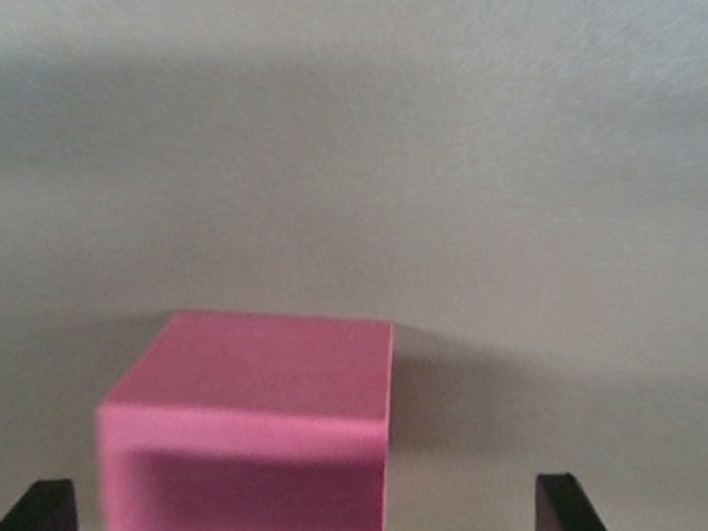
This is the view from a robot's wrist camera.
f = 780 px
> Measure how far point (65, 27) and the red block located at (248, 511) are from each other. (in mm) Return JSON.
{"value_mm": 127}
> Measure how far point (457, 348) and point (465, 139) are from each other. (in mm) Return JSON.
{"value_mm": 57}
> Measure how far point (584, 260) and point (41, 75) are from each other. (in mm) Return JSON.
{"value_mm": 150}
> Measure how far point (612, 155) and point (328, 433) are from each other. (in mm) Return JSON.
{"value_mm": 101}
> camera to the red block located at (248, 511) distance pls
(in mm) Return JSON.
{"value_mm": 164}
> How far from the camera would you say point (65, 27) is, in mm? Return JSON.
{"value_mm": 196}
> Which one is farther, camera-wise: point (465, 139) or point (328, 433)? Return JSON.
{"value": "point (465, 139)"}
